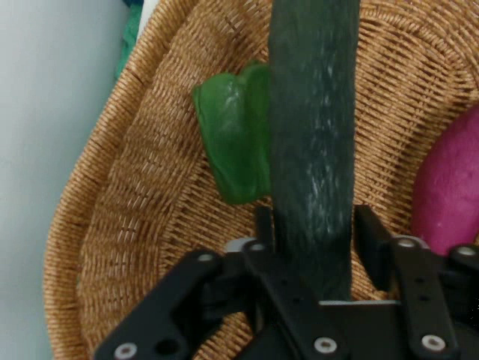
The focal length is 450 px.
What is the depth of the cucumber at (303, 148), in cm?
16.8
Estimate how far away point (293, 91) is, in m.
0.162
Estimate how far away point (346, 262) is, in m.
0.176
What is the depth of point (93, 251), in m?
0.302
